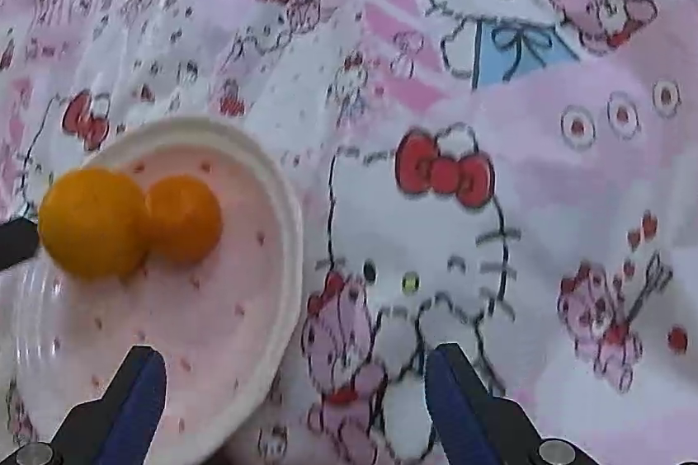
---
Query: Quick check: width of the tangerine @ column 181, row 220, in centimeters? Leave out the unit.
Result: 3.9
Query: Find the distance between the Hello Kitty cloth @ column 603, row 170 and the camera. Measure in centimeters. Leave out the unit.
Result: 17.5
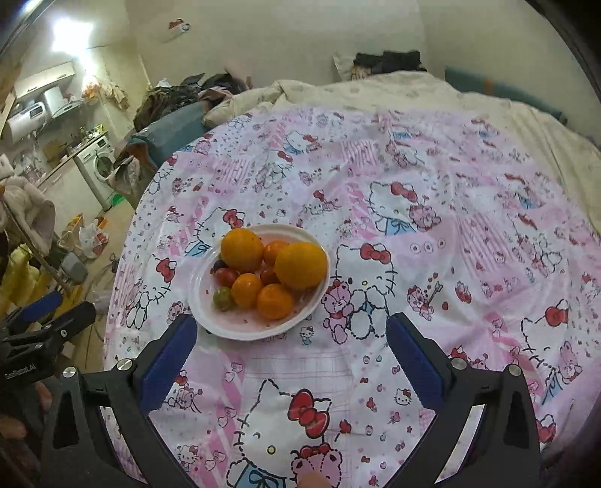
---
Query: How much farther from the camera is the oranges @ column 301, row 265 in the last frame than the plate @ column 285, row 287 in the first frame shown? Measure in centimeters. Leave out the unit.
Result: 4.5
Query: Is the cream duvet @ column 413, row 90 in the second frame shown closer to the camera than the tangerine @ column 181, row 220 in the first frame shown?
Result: Nope.
